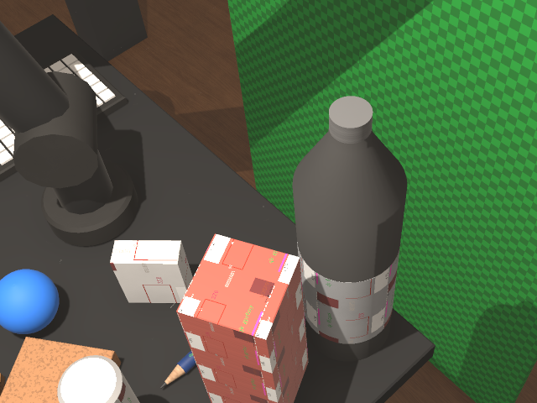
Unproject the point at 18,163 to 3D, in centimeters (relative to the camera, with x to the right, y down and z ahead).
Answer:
(-24.5, -3.7, 71.0)

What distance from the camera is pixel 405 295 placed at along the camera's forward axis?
1.487 metres

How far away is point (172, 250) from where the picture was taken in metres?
0.716

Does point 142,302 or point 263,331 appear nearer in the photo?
point 263,331

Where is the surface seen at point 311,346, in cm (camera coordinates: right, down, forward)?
(4.4, 14.6, 73.2)

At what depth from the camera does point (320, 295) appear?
0.629 metres

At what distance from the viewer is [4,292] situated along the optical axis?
722 millimetres

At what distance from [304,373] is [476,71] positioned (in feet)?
1.517

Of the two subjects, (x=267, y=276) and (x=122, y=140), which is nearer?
(x=267, y=276)

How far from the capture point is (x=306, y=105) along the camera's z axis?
133.7 cm

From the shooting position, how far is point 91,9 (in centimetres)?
209.6

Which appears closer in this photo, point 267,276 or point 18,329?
point 267,276

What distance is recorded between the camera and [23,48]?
664 millimetres

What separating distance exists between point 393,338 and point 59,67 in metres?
0.579

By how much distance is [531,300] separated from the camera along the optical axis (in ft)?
3.742

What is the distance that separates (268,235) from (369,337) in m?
0.186

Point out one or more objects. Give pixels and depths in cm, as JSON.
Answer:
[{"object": "box", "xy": [151, 270], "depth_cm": 72.0}]

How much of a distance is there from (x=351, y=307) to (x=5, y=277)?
1.173ft
